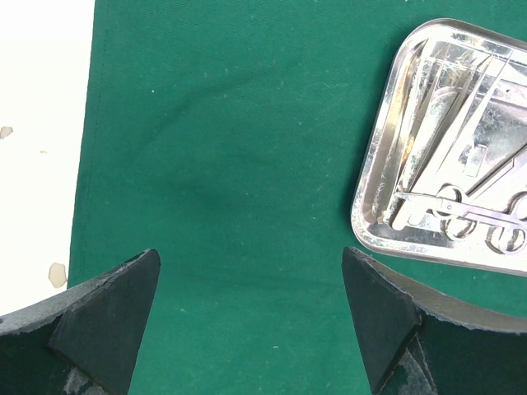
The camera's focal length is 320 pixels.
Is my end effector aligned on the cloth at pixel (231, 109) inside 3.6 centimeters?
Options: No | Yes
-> Yes
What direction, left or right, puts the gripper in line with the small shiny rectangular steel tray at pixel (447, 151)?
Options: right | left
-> right
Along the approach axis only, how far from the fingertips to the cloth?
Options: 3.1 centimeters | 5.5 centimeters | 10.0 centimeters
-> 10.0 centimeters
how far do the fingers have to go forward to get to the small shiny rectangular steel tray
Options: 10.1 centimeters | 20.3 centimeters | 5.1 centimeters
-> 10.1 centimeters
